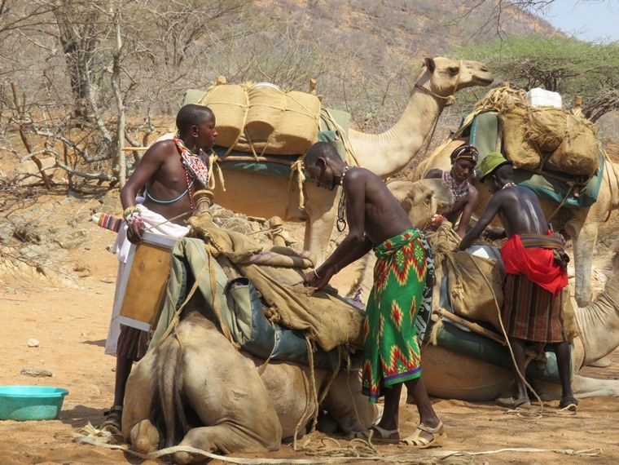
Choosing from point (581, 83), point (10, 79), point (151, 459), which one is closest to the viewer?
point (151, 459)

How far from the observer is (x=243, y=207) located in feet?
53.4

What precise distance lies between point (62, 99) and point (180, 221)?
1773cm

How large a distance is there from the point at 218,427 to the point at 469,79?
11.0 m

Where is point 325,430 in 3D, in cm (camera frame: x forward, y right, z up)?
(934, 9, -110)

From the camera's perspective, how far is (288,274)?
366 inches

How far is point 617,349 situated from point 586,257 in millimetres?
1271

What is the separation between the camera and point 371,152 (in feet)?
55.9

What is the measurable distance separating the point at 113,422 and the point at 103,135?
17.6 meters

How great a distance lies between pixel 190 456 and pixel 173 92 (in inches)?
852

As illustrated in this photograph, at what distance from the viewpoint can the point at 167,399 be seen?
7.66 m

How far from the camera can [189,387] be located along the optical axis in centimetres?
765

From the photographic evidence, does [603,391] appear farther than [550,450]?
Yes

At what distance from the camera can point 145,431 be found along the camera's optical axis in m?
7.72

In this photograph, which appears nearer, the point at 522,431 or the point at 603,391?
the point at 522,431

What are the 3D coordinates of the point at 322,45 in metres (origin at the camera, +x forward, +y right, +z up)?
(49.44, 0.37, 5.50)

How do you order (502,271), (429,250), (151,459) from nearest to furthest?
(151,459)
(429,250)
(502,271)

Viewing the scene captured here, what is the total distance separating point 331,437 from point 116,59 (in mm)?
16598

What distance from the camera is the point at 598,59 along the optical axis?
39969 mm

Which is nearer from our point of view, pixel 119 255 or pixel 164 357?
pixel 164 357

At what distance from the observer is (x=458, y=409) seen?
11.3 meters

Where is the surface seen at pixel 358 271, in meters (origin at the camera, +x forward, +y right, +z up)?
(12.08, 0.35, -0.28)

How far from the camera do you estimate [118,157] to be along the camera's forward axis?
2616 cm
